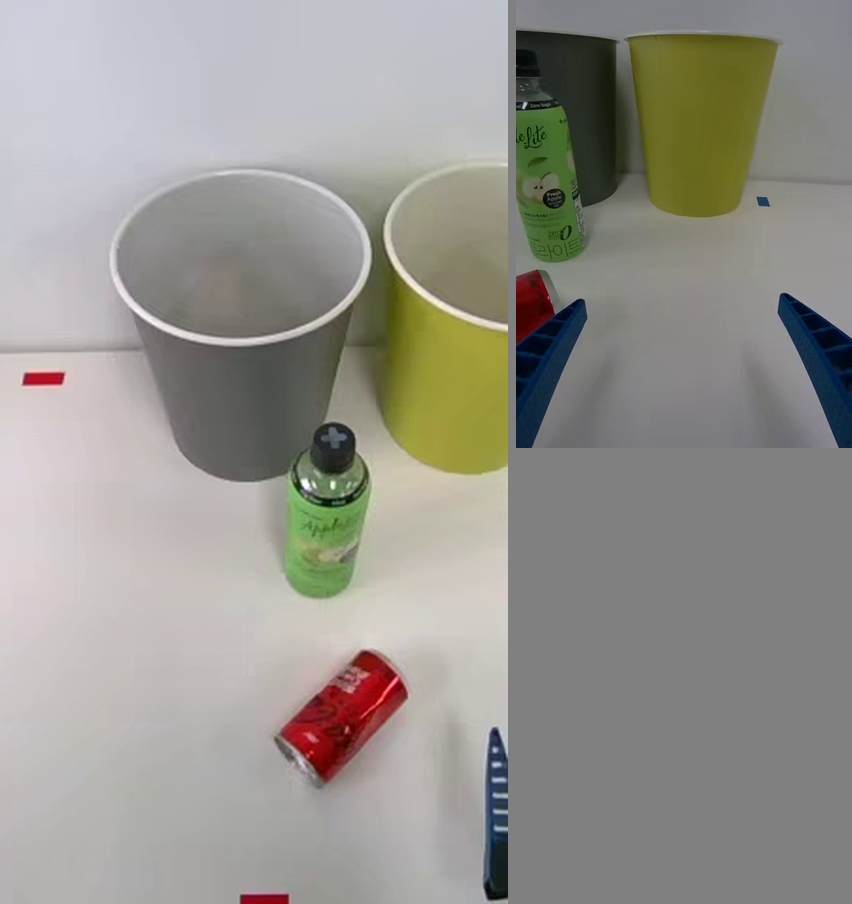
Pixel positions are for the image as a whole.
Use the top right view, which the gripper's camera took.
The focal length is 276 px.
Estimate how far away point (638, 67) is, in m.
0.335
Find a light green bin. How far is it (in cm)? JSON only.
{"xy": [699, 119], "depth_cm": 33.4}
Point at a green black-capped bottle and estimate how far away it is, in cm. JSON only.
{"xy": [549, 180], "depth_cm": 26.5}
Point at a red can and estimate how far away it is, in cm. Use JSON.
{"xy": [531, 302], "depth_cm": 19.7}
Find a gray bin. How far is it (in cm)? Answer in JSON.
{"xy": [585, 115], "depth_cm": 36.3}
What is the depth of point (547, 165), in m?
0.258
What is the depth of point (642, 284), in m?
0.282
